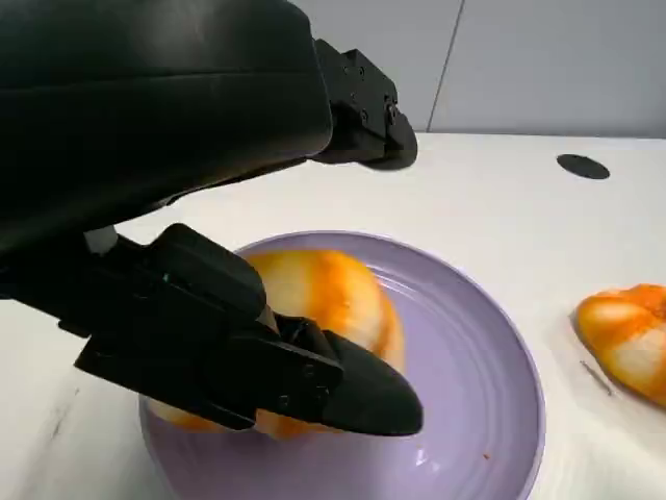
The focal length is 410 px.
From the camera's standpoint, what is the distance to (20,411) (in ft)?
0.656

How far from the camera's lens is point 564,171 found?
426 millimetres

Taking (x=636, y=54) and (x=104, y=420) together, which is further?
(x=636, y=54)

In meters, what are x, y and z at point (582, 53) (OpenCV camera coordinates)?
(0.254, -0.208, 0.423)

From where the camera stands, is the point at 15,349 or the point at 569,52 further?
the point at 569,52

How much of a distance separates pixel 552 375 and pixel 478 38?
1.083ft

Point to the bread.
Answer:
[313, 314]

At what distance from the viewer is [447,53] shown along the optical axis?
1.346 ft

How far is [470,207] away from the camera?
0.362 metres

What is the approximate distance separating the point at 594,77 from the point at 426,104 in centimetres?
18.6

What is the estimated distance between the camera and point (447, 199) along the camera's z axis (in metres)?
0.370

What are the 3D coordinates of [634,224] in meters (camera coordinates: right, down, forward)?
(0.263, -0.024, 0.360)

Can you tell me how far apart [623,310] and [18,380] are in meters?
0.343

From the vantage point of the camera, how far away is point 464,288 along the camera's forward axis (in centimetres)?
25.2

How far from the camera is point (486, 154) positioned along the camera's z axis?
17.35 inches

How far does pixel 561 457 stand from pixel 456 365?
0.066 meters

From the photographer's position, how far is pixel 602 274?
0.307 meters

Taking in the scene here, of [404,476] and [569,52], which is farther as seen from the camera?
[569,52]
